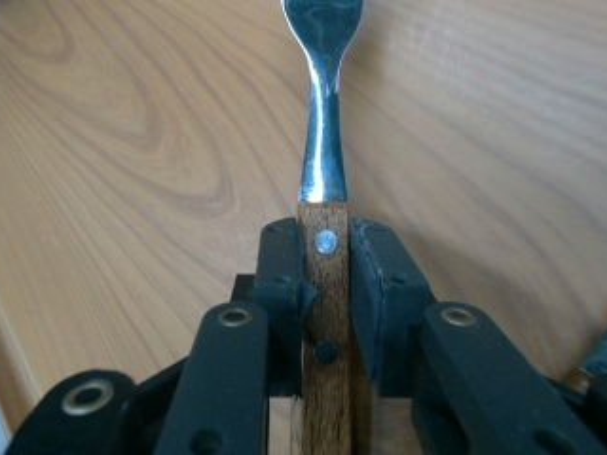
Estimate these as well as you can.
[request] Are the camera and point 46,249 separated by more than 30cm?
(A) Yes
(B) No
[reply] (B)
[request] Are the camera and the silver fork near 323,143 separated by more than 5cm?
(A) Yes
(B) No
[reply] (A)
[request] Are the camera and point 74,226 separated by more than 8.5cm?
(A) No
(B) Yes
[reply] (B)
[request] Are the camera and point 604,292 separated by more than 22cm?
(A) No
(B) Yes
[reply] (A)
